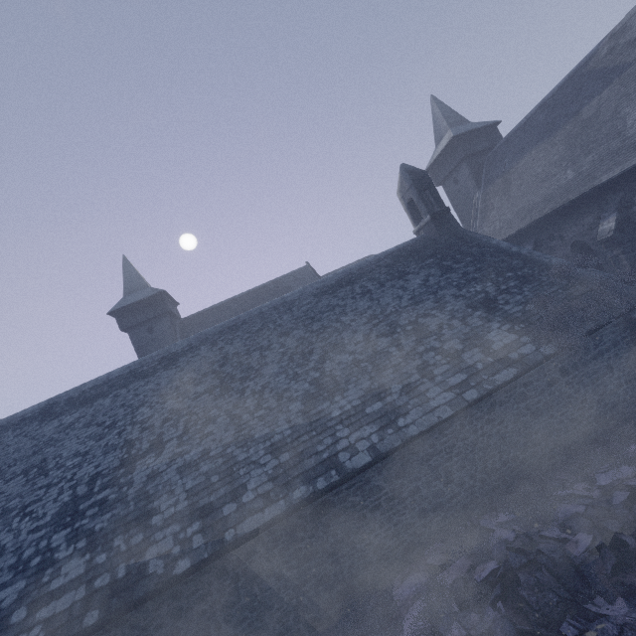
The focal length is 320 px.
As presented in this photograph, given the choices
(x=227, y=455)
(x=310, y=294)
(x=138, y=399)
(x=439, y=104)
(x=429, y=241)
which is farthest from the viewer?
(x=439, y=104)

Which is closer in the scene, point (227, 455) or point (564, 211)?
point (227, 455)

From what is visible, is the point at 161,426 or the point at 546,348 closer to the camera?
the point at 546,348

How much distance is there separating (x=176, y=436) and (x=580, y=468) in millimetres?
11637

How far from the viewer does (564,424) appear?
9.55 meters

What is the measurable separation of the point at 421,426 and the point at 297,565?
15.3ft

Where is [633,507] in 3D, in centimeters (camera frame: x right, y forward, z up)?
(604, 609, -363)

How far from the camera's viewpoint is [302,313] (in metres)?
14.1

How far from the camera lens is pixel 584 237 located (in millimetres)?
15531

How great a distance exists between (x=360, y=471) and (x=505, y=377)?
5.09 m

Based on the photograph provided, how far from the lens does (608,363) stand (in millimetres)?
10156

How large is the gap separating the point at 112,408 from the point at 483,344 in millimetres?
13689

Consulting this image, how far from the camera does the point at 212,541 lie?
25.0 feet

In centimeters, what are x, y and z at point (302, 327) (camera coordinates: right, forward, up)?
(-64, 1331, -40)

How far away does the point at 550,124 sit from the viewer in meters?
17.5

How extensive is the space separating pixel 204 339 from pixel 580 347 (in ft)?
45.4

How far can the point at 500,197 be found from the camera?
2064cm

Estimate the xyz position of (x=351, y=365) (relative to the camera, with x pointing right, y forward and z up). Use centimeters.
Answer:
(115, 1103, -164)

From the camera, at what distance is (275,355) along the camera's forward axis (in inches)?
485

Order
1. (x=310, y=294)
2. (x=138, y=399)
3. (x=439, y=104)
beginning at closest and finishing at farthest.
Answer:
(x=138, y=399) < (x=310, y=294) < (x=439, y=104)

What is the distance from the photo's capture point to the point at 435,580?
718 centimetres

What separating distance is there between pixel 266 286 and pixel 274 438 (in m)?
19.9

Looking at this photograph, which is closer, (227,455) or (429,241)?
(227,455)
